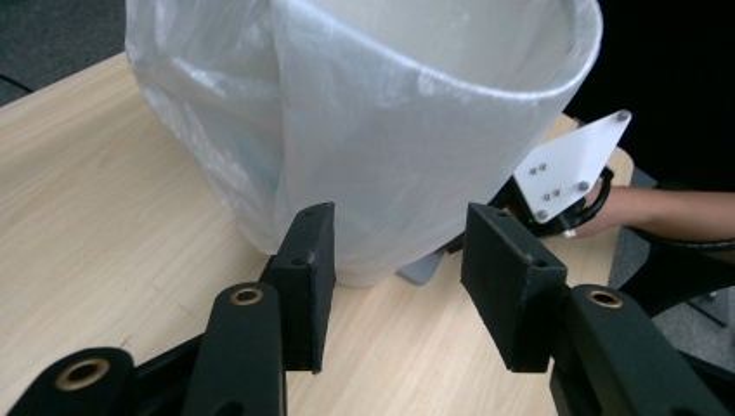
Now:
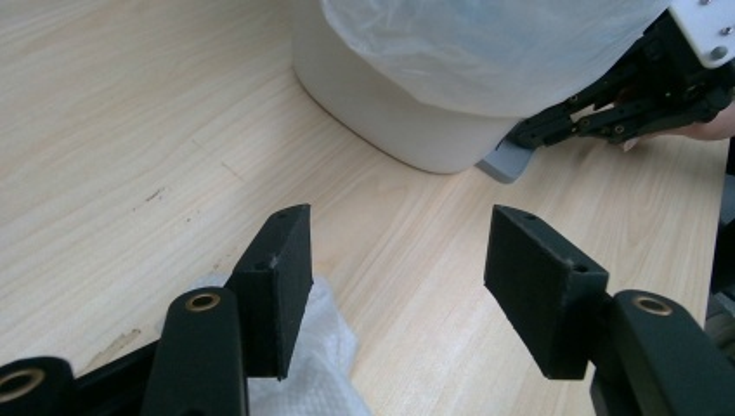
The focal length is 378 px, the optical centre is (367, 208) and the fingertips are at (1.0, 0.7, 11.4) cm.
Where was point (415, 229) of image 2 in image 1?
[339, 342]
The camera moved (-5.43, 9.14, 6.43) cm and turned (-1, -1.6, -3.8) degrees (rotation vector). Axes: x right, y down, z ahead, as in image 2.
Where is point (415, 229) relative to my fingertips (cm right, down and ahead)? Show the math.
Same point in image 1: (339, 342)
Lens distortion: small
Without the rotation = (339, 342) rotated by (1, 1.6, 3.8) degrees = (341, 333)
Disparity in y = 333 − 229 = 104 px
Pixels from centre = 333 − 208 = 125 px
Depth = (focal length × move down − pixels from centre × move ahead) ÷ disparity = (378 × 9.14 − 125 × 6.43) ÷ 104 = (3454.92 − 803.75) ÷ 104 = 2651.17 ÷ 104 = 25.5 cm
Right of the camera = (x − centre x) × depth ÷ focal length = (415 − 367) × 25.5 ÷ 378 = 3.2 cm
Down from the camera = (y − centre y) × depth ÷ focal length = (229 − 208) × 25.5 ÷ 378 = 1.4 cm
From the fingertips = (right, down, depth) − fingertips = (3.2, 1.4, 25.5) − (1.0, 0.7, 11.4) = (2.2, 0.7, 14.1) cm
Between the fingers? no
